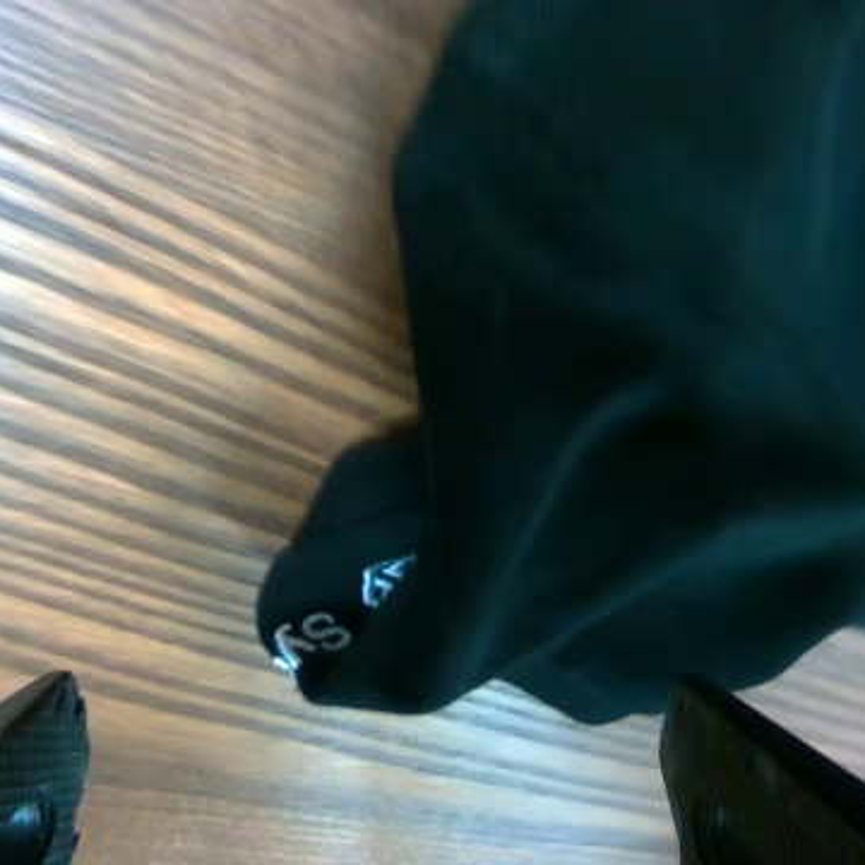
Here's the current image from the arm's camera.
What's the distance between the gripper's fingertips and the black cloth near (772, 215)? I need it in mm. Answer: 105 mm
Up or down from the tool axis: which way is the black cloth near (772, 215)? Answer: up
